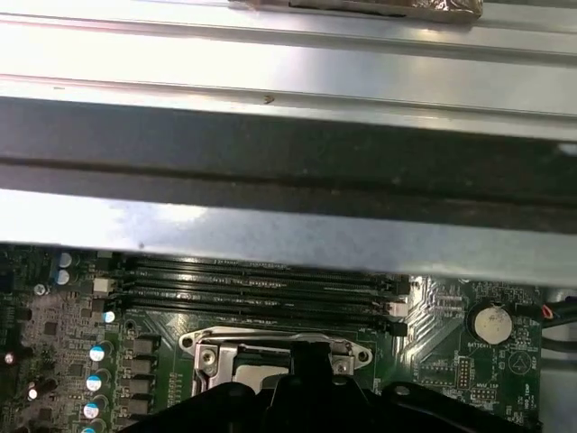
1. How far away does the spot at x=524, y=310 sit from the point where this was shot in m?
Its depth is about 0.191 m.
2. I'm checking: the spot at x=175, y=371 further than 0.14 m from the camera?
Yep
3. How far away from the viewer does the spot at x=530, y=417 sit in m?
Its depth is about 0.189 m.
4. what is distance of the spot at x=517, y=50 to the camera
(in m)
0.202 m, roughly.
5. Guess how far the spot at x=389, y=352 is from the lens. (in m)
Looks like 0.190 m.
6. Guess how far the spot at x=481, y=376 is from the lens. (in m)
The depth is 0.190 m.
